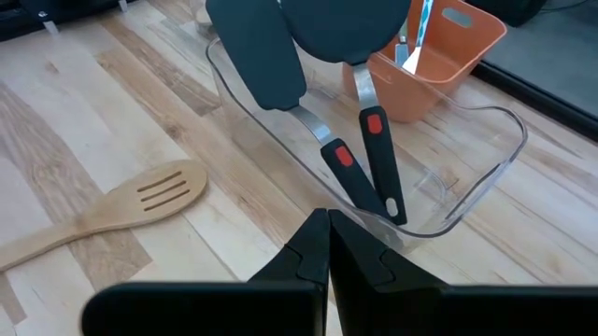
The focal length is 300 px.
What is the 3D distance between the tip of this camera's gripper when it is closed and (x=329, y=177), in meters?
0.225

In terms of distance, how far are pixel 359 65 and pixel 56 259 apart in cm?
33.9

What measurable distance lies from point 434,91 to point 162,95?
0.324m

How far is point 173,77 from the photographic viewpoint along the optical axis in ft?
1.323

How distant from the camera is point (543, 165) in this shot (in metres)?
0.370

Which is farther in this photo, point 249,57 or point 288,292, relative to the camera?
point 249,57

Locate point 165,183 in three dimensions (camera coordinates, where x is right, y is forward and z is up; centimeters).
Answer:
(-13.5, 30.6, -1.4)

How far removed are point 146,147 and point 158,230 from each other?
10.3 centimetres

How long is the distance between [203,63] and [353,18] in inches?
8.73

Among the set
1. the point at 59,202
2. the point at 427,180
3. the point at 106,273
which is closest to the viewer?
the point at 106,273

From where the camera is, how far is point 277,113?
383 mm

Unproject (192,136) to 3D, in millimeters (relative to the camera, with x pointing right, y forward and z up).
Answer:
(-122, 349, 37)

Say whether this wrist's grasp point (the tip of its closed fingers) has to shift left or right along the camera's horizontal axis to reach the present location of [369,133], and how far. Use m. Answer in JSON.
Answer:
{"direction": "right", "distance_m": 0.058}

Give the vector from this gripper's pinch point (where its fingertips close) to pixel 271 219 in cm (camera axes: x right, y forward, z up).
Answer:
(-3.8, 18.9, -3.1)

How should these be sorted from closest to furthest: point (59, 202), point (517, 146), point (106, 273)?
point (106, 273), point (59, 202), point (517, 146)

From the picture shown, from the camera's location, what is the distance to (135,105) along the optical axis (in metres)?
0.369

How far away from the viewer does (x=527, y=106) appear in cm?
43.1

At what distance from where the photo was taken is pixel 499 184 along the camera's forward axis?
1.139 ft

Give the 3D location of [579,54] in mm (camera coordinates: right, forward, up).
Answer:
(2001, 2165, 819)

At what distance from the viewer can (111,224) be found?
276mm

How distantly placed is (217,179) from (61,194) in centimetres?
14.8

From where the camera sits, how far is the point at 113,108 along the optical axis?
36.3cm

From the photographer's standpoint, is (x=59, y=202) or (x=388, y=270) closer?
(x=388, y=270)

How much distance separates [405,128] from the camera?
38.7 cm

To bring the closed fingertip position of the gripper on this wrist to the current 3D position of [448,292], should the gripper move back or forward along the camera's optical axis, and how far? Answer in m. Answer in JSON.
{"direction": "back", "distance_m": 0.074}

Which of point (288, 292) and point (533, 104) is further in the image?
point (533, 104)

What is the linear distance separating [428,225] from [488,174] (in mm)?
113
